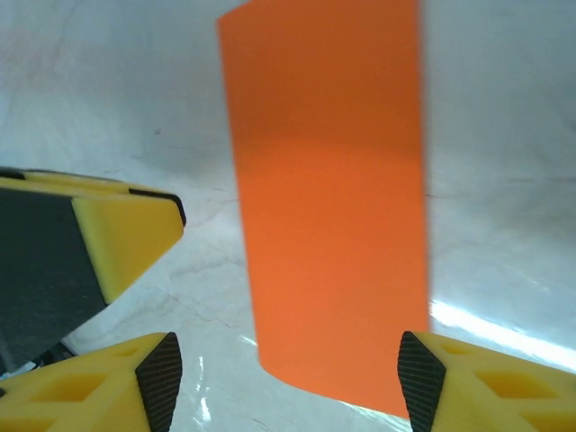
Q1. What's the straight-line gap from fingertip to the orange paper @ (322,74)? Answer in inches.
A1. That's about 4.4 inches.

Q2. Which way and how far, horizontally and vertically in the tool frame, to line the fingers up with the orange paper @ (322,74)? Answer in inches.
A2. It's 0.6 inches to the right and 2.4 inches up in the gripper's frame.

